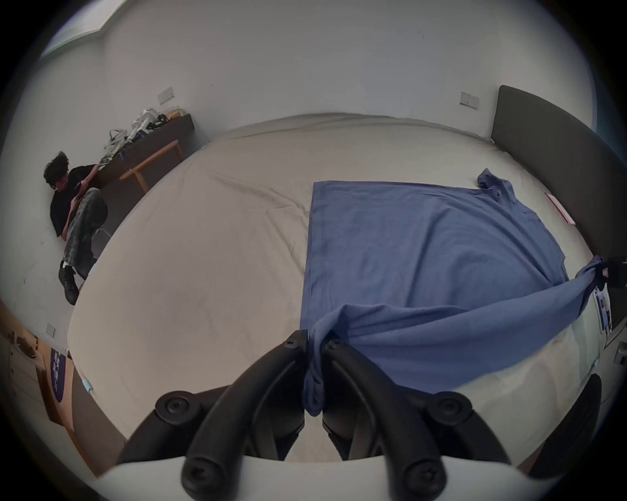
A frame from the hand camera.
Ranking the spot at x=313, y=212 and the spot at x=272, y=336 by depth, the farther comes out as the spot at x=313, y=212.
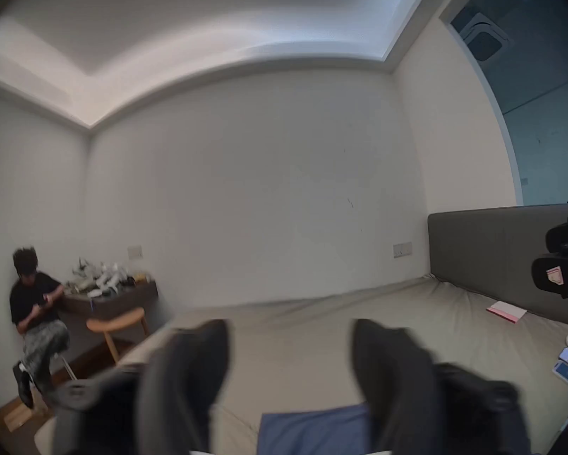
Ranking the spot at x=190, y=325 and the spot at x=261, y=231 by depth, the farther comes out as the spot at x=261, y=231.
